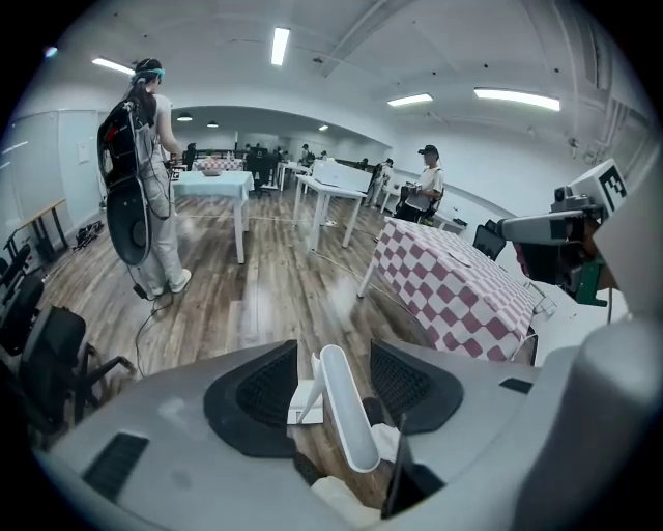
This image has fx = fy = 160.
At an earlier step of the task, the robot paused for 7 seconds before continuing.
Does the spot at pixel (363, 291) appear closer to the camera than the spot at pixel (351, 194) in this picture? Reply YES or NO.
YES
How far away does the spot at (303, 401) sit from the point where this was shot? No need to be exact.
It's roughly 0.7 m from the lens.
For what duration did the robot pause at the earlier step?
7 seconds
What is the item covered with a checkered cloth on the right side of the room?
It is a table.
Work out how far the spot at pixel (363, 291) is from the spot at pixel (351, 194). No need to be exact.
About 1.1 m, straight-line.
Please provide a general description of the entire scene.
The photo shows a wide, fisheye view of a bright indoor workspace with wood-look flooring, white walls and ceiling lights. Several tables and black office chairs are placed around the room, and people are present, including one at the left wearing a large black apparatus on the back. Grey and white machine parts fill the foreground.
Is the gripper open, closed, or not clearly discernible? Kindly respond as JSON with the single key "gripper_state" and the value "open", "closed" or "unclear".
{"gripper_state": "unclear"}
